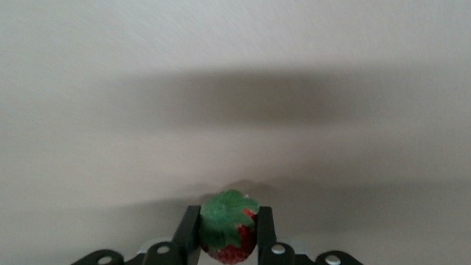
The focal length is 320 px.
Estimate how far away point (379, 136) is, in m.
0.162
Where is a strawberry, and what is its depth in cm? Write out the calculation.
Location: (227, 226)
Opposite edges: (227, 264), (230, 190)
Span in pixels = sqrt((230 - 227)^2 + (264 - 190)^2) = 74 px
Actual span ≈ 3.3 cm
Distance = focal length * actual span / span in pixels = 320 * 3.3 / 74 = 14.3 cm
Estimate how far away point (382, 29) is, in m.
0.152
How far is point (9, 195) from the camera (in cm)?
16.9
